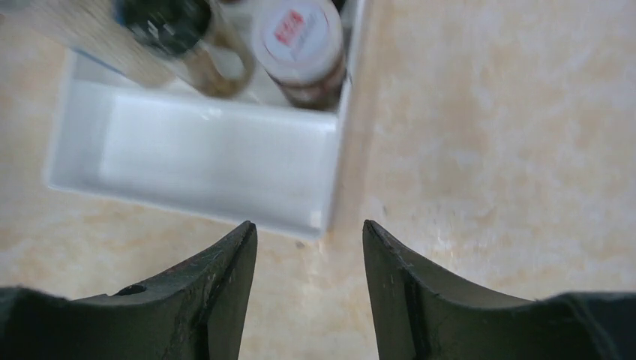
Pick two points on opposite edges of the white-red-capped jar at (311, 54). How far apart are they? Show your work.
Actual size ≈ 6.1 cm
Endpoints: (255, 54), (344, 54)
Apparent size = 344 − 255 = 89 px
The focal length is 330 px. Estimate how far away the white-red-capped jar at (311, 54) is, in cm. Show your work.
Distance = focal length × actual size ÷ apparent size = 330 × 6.1 ÷ 89 = 22.6 cm
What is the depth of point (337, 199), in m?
0.30
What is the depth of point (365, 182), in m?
0.30
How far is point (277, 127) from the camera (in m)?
0.31
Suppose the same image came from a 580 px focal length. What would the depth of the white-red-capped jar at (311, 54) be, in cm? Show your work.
Distance = focal length × actual size ÷ apparent size = 580 × 6.1 ÷ 89 = 39.8 cm
